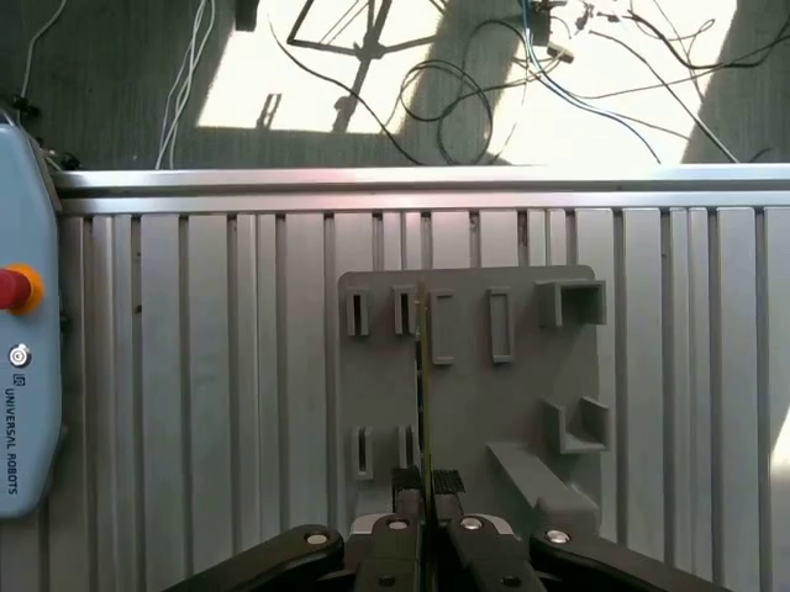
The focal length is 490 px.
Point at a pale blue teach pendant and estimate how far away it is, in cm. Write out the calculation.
Position in the image: (25, 408)
Endpoints: (30, 137), (30, 512)
Size in pixels = 512 - 137 = 375 px
True size ≈ 28.3 cm
Distance from the camera = focal length × true size / size in pixels = 490 × 28.3 / 375 = 37.0 cm
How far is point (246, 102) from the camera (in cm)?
124.0
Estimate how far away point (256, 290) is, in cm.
39.8
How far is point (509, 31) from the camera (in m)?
1.249
